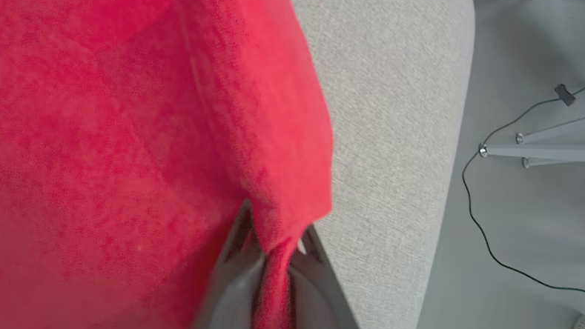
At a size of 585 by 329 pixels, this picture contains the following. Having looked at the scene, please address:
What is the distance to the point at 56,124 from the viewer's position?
12.5 centimetres

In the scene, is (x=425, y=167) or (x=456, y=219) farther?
(x=456, y=219)

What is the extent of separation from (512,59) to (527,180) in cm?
40.6

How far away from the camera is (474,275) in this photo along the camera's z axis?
43.08 inches

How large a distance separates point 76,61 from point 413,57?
238 millimetres

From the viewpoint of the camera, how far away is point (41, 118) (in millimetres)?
125

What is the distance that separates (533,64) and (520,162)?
13.58 inches

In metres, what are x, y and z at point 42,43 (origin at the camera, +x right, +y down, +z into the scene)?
(-0.094, -0.046, 0.129)

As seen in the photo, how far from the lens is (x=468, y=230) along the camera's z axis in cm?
111.8

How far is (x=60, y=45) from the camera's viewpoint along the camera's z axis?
130 mm

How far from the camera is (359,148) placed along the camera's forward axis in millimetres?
248

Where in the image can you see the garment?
(7,128)

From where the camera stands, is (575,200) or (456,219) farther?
(575,200)

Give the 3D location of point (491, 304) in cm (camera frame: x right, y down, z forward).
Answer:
(58.8, 41.6, 112.1)

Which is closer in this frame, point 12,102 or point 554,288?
point 12,102

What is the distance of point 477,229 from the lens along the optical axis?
1140 mm

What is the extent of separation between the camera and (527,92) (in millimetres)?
1284

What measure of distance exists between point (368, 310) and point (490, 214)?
1076 mm
